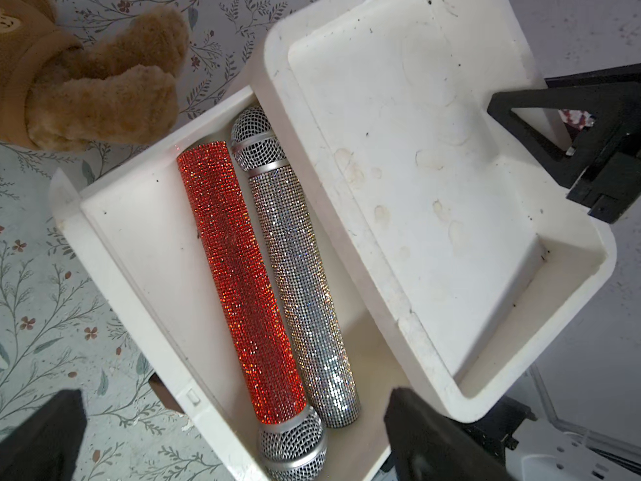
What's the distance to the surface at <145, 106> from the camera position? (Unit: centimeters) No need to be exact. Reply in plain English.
From the viewpoint of this photo, the surface at <145, 106> is 25cm away.

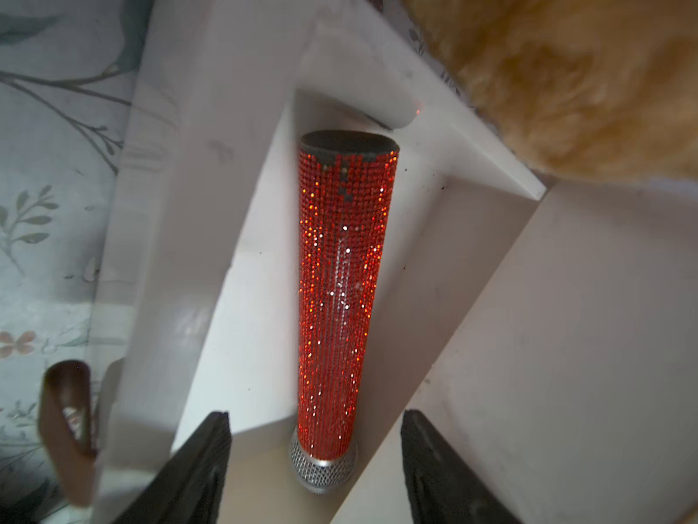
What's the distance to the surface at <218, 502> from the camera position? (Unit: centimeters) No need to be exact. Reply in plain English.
From the viewpoint of this photo, the surface at <218, 502> is 6cm away.

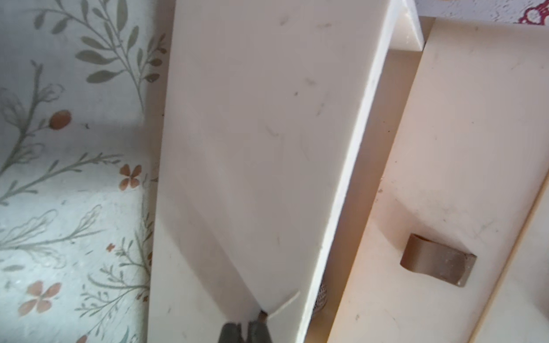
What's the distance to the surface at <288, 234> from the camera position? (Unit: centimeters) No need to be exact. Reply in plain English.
From the viewpoint of this photo, the surface at <288, 234> is 10cm away.

